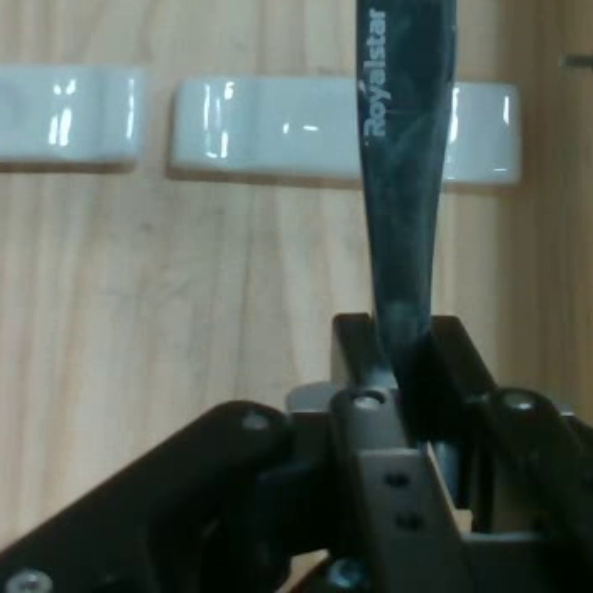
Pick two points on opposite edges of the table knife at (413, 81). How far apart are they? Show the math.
True size ≈ 1.6 cm
Edge pixels: (357, 81), (453, 81)
Size in pixels = 453 − 357 = 96 px
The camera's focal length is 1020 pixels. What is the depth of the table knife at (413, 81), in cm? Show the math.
Distance from the camera = focal length × true size / size in pixels = 1020 × 1.6 / 96 = 17.0 cm
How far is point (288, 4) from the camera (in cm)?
33.9
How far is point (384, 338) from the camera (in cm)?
17.4
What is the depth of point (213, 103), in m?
0.330
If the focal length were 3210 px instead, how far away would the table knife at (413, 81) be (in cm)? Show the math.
Distance from the camera = focal length × true size / size in pixels = 3210 × 1.6 / 96 = 53.5 cm
